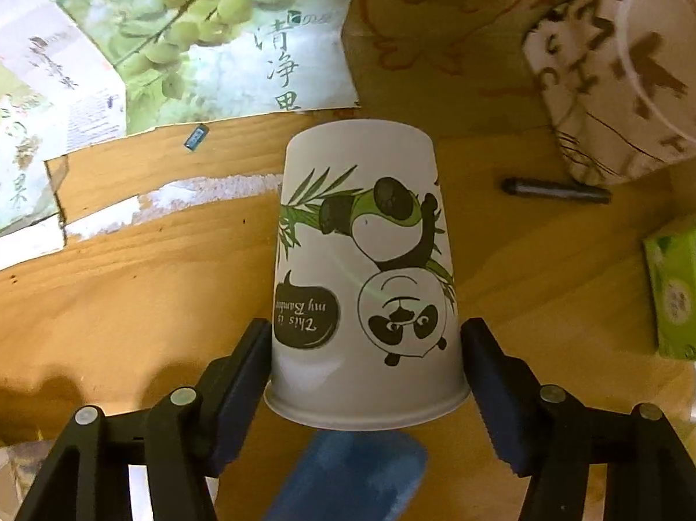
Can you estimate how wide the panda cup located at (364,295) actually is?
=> 50 millimetres
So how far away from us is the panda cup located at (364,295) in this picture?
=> 87 millimetres
